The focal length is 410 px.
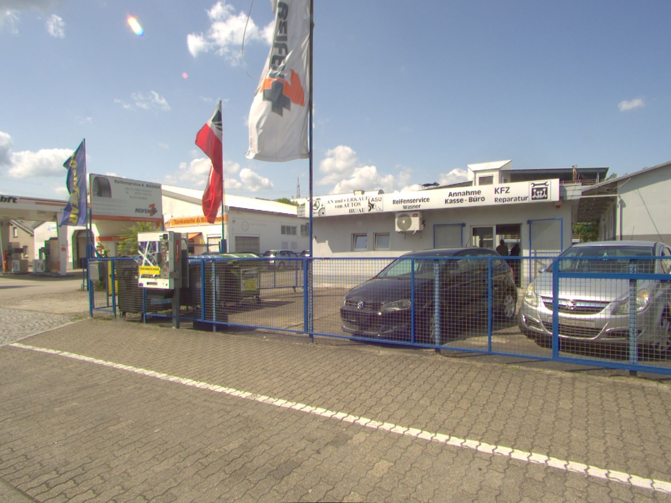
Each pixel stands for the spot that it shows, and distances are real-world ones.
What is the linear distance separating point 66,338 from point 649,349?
859 cm

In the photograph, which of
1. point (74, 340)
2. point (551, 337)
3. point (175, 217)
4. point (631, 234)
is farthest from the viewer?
point (175, 217)

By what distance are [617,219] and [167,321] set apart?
34.5 meters

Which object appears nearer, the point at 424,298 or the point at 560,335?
the point at 560,335

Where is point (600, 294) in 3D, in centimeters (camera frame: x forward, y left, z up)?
(524, -332, -51)

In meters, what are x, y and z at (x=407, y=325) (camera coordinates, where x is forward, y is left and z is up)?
(5.78, -1.01, -1.00)

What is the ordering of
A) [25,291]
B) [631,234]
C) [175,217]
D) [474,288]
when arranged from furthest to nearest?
[175,217], [631,234], [25,291], [474,288]

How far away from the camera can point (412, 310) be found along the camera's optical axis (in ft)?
18.2

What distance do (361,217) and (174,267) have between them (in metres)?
9.76

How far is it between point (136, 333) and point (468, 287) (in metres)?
5.61

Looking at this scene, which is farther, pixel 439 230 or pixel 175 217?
pixel 175 217

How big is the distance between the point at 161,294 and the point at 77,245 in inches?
1590

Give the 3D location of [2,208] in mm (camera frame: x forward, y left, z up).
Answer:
(25965, 21382, 2618)

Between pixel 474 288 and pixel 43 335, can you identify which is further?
pixel 43 335

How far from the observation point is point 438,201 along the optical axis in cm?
1404

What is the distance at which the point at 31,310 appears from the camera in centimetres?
1036

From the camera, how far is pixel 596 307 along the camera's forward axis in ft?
17.4

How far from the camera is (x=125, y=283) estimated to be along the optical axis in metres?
8.70

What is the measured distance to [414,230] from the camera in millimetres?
14600

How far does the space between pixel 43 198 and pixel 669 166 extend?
4031 centimetres

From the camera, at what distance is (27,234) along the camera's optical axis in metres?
63.7

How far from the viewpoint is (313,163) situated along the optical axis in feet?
20.8

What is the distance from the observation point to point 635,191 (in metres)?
27.8
